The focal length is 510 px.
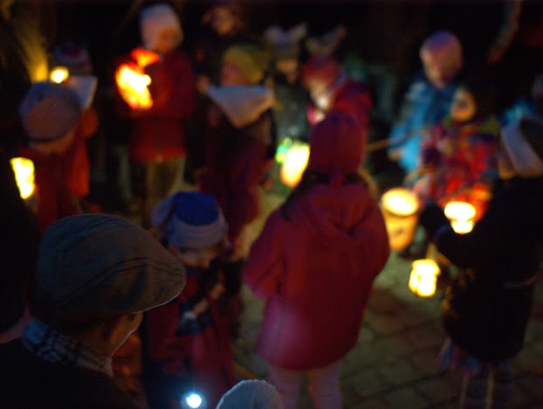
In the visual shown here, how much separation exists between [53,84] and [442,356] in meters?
3.44

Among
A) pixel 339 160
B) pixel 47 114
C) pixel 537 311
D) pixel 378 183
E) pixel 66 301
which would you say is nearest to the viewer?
pixel 66 301

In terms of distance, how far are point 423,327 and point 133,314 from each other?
12.9ft

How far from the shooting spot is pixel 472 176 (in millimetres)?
5246

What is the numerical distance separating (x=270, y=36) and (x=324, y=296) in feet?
19.4

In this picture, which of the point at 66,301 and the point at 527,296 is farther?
the point at 527,296

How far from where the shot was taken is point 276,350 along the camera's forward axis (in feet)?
10.5

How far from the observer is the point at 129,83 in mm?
5273

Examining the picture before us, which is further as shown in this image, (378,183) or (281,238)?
(378,183)

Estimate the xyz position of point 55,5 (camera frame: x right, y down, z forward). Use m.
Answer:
(-2.66, -2.45, 6.23)

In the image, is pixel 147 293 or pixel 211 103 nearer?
pixel 147 293

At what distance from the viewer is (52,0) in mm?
5867

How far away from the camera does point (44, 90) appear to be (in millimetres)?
3600

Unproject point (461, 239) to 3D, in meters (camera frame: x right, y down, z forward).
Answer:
(1.15, 0.21, 3.06)

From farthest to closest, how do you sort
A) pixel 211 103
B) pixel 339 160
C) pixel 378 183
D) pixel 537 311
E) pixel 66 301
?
pixel 378 183 > pixel 537 311 > pixel 211 103 > pixel 339 160 > pixel 66 301

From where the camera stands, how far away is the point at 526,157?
9.81 ft

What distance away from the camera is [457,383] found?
168 inches

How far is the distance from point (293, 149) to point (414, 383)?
8.10ft

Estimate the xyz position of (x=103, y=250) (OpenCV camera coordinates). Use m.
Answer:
(-0.50, 0.14, 1.49)

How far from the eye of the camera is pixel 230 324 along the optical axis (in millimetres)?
4496

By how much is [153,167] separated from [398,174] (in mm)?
4472

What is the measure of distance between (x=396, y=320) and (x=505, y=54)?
18.7ft

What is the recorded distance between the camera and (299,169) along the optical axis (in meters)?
5.16
